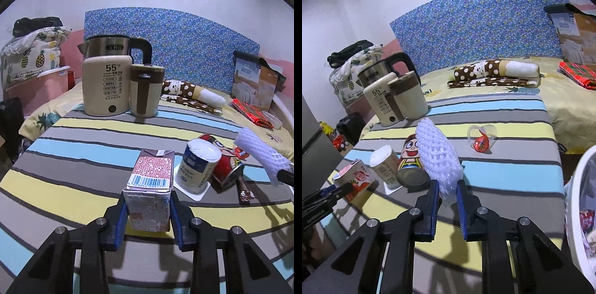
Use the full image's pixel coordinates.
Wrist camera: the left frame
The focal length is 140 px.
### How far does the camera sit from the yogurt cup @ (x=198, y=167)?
15.4 centimetres

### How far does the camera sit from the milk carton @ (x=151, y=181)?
10.2 centimetres

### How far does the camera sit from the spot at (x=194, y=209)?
15.7 centimetres

